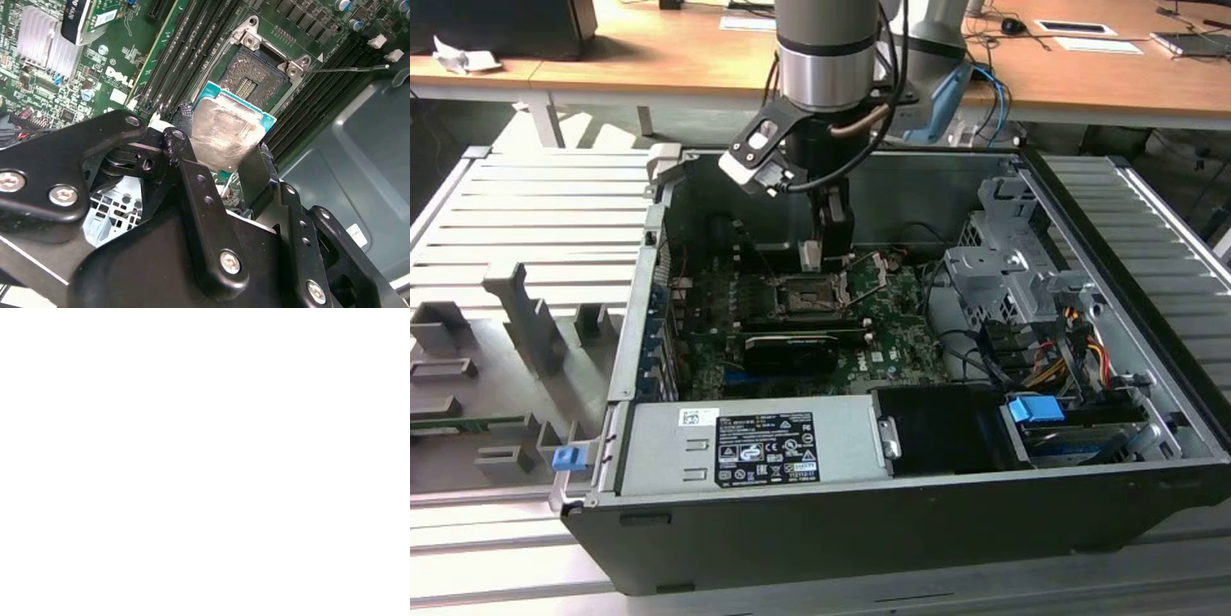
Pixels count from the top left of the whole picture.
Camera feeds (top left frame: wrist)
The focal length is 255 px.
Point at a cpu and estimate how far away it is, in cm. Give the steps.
Position in the image: (224, 132)
Endpoints: (192, 114), (251, 148)
Span in the image = √((251 - 192)² + (148 - 114)²) = 68 px
True span ≈ 3.9 cm
Distance from the camera = focal length · true span / span in the image = 255 · 3.9 / 68 = 14.6 cm
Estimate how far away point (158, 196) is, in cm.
10.1
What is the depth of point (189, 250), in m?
0.067
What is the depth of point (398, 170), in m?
0.174
